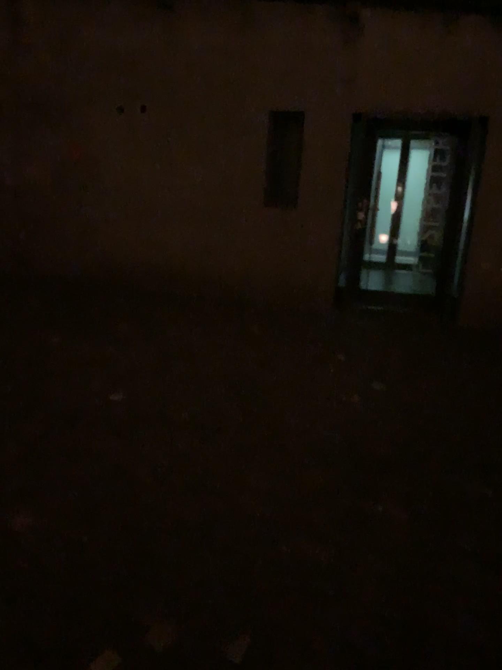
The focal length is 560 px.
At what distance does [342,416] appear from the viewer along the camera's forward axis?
332 centimetres

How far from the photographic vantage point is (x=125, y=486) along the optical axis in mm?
2518

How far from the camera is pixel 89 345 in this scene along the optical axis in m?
4.23

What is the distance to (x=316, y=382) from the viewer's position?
3799 mm

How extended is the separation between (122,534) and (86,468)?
0.54 metres

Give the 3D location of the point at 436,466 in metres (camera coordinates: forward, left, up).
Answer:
(2.81, -0.93, -0.69)

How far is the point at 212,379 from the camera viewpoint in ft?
12.3

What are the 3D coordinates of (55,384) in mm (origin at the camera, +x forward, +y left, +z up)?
(3535, 1227, -359)

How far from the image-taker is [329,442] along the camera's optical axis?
3002 mm

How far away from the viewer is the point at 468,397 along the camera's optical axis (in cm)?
365

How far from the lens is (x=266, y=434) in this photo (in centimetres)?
306

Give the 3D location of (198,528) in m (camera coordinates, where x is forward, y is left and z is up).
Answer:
(2.26, 0.21, -0.81)

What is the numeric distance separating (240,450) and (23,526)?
42.6 inches

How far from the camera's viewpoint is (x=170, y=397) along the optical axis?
3447 mm

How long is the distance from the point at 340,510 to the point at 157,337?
2452 millimetres
